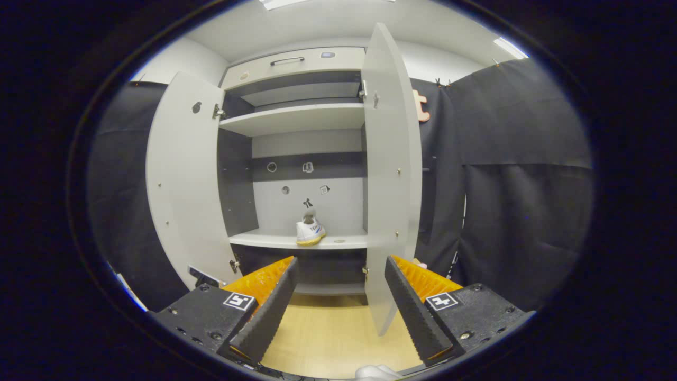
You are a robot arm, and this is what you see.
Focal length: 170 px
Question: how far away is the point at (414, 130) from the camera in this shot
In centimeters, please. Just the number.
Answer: 17.9

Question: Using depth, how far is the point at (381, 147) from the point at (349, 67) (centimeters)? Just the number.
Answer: 35.7

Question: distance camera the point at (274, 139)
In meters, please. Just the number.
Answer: 0.692

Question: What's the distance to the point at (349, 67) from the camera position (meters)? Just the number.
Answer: 0.382

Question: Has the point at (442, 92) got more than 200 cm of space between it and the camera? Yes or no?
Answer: no

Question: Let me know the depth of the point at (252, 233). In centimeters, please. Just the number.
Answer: 59.9

